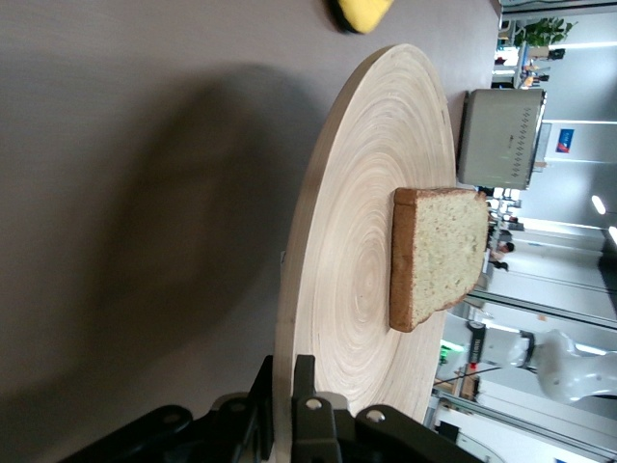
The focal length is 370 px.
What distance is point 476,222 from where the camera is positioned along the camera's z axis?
34.6cm

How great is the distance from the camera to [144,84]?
15.2 centimetres

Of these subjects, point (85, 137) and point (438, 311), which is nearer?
point (85, 137)

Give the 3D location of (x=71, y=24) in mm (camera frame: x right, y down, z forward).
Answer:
(-81, -71, 125)

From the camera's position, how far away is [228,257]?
0.22 metres

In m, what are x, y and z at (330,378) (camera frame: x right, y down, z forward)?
(0.011, 0.083, 0.218)

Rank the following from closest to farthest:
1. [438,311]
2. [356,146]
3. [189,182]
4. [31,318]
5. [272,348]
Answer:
[31,318] < [189,182] < [356,146] < [272,348] < [438,311]

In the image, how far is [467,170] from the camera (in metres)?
1.01

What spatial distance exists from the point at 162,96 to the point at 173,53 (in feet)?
0.07

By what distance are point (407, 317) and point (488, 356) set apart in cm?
96.5

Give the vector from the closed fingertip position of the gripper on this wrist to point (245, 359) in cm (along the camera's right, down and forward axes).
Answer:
(-3.4, 2.1, 8.6)

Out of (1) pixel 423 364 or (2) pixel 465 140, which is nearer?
(1) pixel 423 364

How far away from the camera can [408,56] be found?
207mm

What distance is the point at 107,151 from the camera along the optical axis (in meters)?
0.14

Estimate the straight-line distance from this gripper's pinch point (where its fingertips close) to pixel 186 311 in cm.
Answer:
6.7

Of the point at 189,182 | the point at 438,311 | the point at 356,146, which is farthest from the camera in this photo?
the point at 438,311

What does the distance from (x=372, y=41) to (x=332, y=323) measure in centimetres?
28.2

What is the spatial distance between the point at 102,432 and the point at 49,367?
0.144 feet

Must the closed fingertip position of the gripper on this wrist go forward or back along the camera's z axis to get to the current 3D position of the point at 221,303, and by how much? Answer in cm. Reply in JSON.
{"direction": "forward", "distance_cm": 5.5}

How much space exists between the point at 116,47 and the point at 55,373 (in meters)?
0.12

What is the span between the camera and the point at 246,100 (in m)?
0.21

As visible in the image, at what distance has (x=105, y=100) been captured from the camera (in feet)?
0.46

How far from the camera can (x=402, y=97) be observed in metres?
0.23

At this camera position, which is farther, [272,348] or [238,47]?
[272,348]

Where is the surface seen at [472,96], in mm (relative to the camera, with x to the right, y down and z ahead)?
(417, -359, 961)

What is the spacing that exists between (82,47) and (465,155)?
1018 mm

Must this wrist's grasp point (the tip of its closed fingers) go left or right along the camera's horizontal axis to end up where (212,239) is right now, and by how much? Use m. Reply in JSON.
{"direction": "left", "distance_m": 0.044}
